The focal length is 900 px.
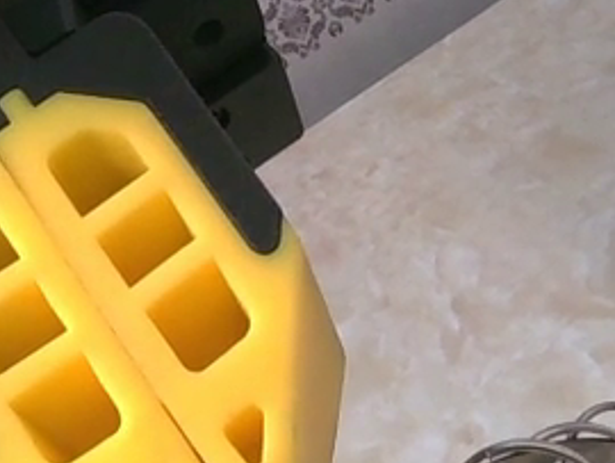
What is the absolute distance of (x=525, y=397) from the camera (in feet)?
1.583

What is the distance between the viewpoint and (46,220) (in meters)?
0.108

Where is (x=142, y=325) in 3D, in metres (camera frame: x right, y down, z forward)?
(-0.020, 0.011, 0.105)

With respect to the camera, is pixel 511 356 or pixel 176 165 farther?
pixel 511 356

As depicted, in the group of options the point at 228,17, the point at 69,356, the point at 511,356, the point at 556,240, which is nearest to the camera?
the point at 69,356

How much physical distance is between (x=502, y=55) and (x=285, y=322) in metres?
0.664

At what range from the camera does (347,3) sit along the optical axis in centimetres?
80.2

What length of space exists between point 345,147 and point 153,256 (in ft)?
2.067

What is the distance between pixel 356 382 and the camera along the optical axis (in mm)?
543

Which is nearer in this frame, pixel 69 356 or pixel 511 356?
pixel 69 356

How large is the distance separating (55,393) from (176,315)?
1.7 centimetres

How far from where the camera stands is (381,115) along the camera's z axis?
74.7 cm

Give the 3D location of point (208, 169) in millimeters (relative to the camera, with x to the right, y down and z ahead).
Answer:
(-12, -8, 110)

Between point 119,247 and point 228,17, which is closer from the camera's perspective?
point 119,247

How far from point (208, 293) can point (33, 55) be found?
3.9 centimetres

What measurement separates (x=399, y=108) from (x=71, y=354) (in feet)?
2.159

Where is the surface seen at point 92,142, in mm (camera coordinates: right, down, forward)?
(-28, -11, 113)

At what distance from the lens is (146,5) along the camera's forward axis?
0.147 meters

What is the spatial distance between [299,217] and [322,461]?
58.0 centimetres

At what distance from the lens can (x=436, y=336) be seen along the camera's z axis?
1.775ft

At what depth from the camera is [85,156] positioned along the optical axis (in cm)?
11.4

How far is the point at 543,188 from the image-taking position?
59.3 cm

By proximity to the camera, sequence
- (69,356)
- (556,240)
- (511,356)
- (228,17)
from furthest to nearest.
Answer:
(556,240) > (511,356) > (228,17) > (69,356)
